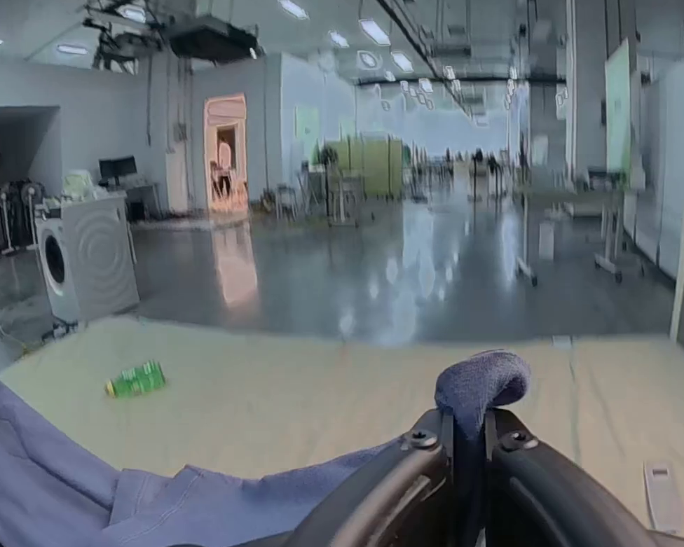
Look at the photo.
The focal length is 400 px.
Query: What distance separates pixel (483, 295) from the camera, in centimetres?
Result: 275 centimetres
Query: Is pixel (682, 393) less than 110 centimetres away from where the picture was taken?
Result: yes
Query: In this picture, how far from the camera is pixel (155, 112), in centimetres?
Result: 706 centimetres
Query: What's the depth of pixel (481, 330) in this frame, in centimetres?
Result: 221 centimetres
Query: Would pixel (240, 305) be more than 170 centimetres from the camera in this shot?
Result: yes
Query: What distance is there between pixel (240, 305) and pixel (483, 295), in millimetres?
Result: 1801 millimetres
